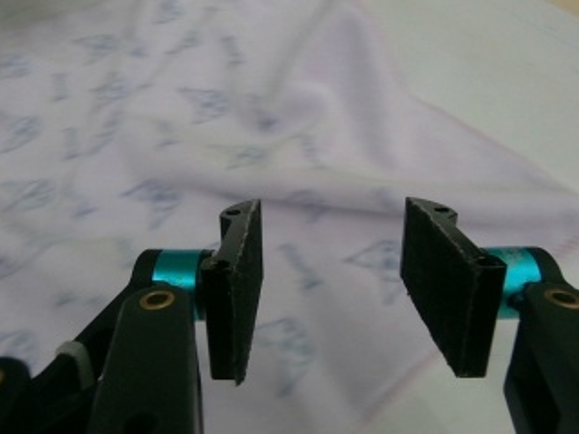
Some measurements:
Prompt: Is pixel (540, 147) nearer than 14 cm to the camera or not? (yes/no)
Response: No

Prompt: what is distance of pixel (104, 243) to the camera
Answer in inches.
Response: Approximately 7.7 in

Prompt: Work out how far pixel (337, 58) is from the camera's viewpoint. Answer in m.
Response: Approximately 0.241 m

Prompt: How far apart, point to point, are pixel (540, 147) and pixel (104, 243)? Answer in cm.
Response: Approximately 22.8 cm

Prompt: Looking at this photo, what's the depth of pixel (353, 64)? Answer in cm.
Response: Approximately 23.8 cm

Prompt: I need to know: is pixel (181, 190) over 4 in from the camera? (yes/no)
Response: Yes

